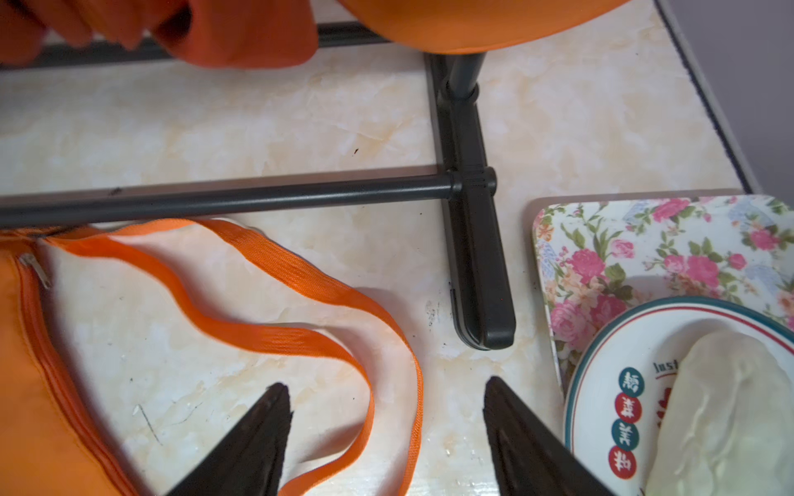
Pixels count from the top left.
1. Compute the distance from the fingertips to the orange strap at pixel (87, 242). Roughly is fine. Spell it out.
thirty-one centimetres
2. How far forward of the tool tip is the floral tray at pixel (624, 253), along the tool axis? Roughly is fine. Spell it out.
fifteen centimetres
3. left or right to line up w/ the floral tray at pixel (624, 253)?
right
